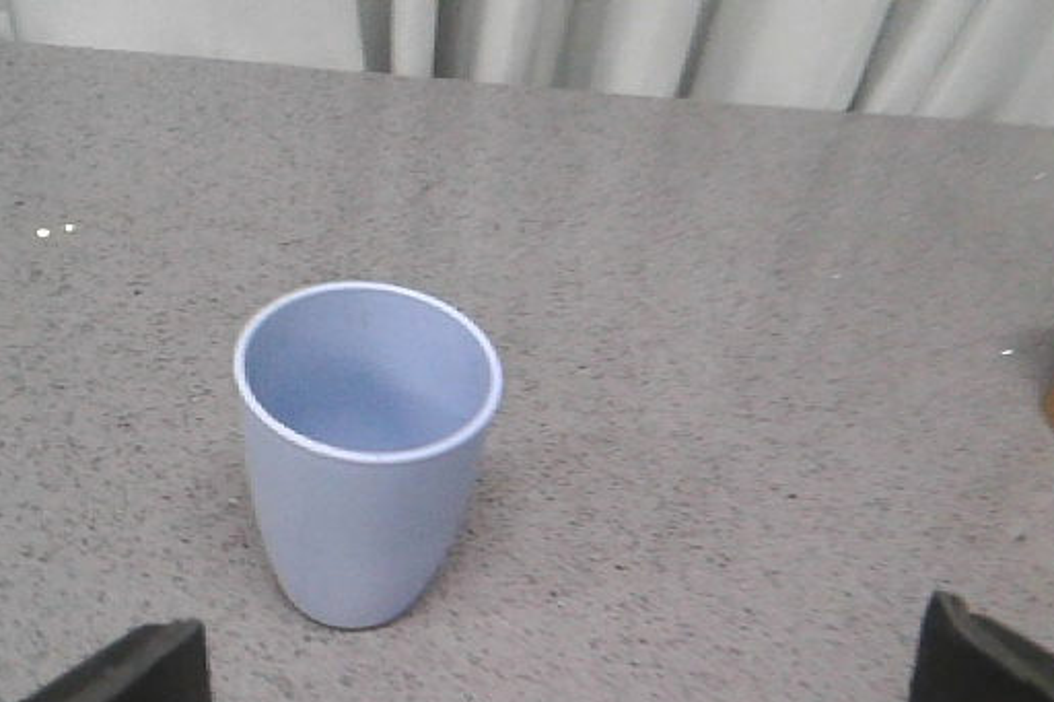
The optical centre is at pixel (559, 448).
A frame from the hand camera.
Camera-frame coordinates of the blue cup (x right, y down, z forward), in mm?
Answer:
(-66, -23, 349)
